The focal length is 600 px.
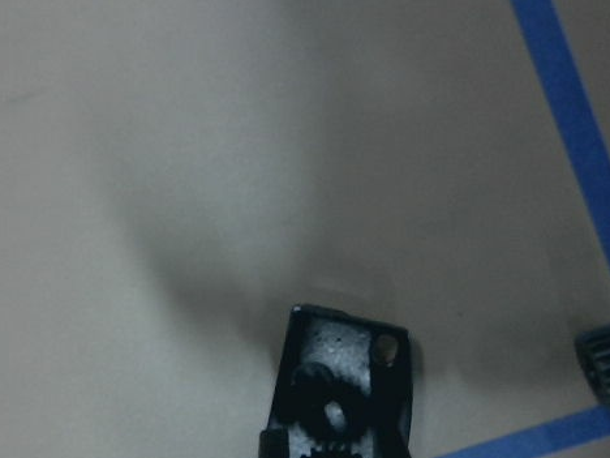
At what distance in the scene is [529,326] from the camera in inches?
7.06

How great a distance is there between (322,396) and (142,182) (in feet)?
0.272

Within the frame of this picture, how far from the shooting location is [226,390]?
188mm

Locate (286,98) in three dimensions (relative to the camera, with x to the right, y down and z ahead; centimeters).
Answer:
(-0.6, -3.8, 17.6)

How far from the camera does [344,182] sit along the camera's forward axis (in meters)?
0.178

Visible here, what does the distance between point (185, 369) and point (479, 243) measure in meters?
0.097

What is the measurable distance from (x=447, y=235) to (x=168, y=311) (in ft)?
0.287

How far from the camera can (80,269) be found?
18.6 centimetres

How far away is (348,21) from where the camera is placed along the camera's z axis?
0.564 ft

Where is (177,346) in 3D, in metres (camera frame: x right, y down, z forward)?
(-0.040, 0.037, 0.187)

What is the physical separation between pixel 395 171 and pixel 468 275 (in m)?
0.037

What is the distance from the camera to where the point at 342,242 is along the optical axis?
18.0cm

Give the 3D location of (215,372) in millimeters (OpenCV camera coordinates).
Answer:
(-28, 45, 187)

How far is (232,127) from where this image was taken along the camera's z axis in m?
0.178

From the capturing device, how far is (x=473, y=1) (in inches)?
6.66

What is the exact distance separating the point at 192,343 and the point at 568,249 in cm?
11.5

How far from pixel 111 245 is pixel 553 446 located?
5.82 inches

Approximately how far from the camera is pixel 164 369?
18.8 centimetres
